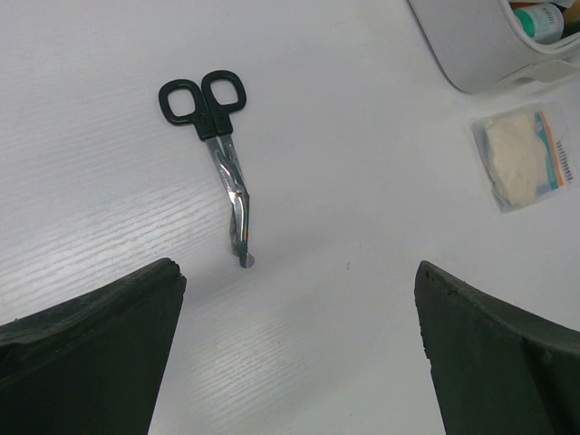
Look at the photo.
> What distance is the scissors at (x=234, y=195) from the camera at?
291 millimeters.
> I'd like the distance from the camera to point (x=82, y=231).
262 millimeters.
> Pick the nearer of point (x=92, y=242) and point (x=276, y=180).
Point (x=92, y=242).
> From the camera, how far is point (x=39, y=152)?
261 millimeters.
